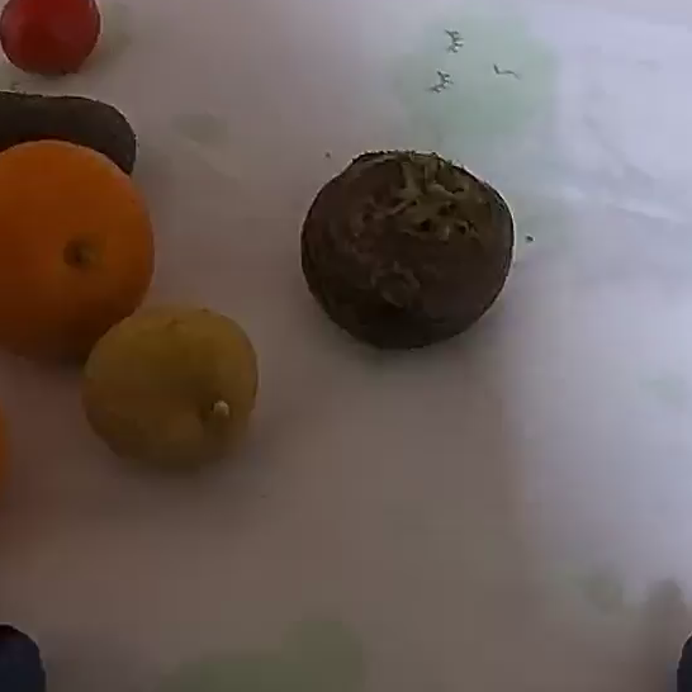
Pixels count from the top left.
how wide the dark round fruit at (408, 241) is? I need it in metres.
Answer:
0.04 metres.
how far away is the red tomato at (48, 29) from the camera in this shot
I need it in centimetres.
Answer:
18 centimetres.
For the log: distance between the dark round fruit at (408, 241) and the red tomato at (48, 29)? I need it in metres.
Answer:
0.13 metres.
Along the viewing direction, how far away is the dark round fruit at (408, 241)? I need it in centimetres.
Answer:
13 centimetres.
